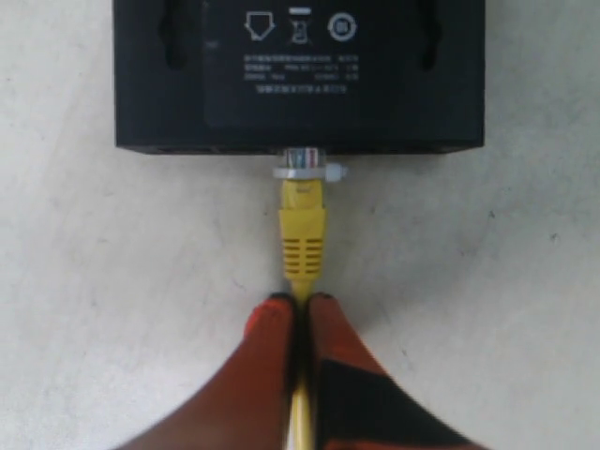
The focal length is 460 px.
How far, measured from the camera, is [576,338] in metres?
0.128

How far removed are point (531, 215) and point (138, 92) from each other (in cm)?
10.4

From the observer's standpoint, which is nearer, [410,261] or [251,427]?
[251,427]

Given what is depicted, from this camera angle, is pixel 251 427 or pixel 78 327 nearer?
pixel 251 427

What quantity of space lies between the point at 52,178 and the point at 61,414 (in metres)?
0.062

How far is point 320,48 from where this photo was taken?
3.72 inches

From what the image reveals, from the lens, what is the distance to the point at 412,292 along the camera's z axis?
12.6 cm

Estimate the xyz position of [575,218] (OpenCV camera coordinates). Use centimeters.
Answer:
(7.6, 0.4, 12.7)

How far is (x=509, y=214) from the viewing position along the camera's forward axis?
12.7 centimetres

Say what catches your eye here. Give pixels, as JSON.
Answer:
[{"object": "yellow ethernet cable", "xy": [302, 239]}]

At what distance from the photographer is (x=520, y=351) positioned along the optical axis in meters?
0.127

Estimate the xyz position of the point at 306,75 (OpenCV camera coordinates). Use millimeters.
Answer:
(2, -26, 95)

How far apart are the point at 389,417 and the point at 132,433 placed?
86mm

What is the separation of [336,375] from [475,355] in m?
0.065

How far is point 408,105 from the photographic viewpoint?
9.6 cm

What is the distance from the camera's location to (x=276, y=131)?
9.5cm

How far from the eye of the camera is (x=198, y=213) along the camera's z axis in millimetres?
124
